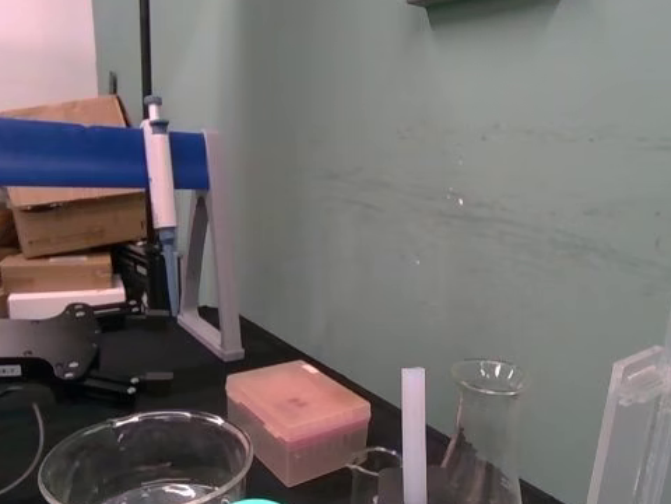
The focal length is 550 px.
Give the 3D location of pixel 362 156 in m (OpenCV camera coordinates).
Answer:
(0.052, -0.174, 1.020)

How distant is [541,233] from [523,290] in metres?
0.09

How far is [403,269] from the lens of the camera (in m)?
0.95

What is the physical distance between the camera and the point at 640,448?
0.23m

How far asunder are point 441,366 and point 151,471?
0.65 metres

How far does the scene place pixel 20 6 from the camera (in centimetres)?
237.9

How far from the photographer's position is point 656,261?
59.5cm

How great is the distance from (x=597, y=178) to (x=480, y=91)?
0.743 ft

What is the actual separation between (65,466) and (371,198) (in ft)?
2.60

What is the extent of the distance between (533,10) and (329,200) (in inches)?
20.95

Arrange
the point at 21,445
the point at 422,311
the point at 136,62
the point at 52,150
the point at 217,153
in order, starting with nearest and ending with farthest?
the point at 21,445 < the point at 52,150 < the point at 217,153 < the point at 422,311 < the point at 136,62

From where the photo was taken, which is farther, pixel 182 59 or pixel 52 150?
pixel 182 59

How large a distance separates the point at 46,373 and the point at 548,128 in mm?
618

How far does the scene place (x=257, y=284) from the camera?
140.1 centimetres

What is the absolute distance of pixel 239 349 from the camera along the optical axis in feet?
2.28

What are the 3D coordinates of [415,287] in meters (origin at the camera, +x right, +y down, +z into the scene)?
(0.137, 0.061, 0.927)

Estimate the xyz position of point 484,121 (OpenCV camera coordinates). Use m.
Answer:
(0.215, -0.187, 0.788)

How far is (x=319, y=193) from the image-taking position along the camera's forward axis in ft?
3.76

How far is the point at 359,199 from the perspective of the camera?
1.04 metres

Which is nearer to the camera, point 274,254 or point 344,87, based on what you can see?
point 344,87

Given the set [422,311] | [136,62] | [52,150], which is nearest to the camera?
[52,150]

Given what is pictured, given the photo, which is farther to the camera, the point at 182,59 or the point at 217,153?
the point at 182,59

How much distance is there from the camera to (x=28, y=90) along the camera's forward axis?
2444 mm
